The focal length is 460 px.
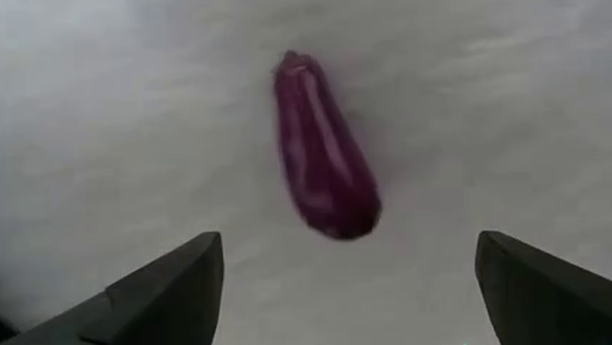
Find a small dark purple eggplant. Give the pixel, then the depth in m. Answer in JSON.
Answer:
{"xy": [325, 163], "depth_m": 0.128}

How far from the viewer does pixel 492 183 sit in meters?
0.161

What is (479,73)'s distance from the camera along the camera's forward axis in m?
0.136

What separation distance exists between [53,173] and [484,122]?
0.461 feet

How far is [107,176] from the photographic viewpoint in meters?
0.153

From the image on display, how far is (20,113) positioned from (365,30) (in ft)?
0.343

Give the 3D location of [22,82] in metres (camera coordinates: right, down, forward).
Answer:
(-0.082, -0.026, 0.132)

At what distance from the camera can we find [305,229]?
16.8 cm

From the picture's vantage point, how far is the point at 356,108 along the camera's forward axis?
0.141 meters

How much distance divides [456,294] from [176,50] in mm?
146

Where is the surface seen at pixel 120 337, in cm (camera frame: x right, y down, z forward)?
(-2.5, 2.2, 6.2)

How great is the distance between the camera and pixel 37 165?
0.491 ft

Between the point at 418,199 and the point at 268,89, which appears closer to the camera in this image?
the point at 268,89

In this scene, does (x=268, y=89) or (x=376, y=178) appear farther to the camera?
(x=376, y=178)

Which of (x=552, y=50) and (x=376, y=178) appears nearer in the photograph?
(x=552, y=50)

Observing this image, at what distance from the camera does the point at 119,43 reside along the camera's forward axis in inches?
5.00

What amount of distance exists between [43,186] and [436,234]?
14.0 cm

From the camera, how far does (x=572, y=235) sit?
17.7 cm
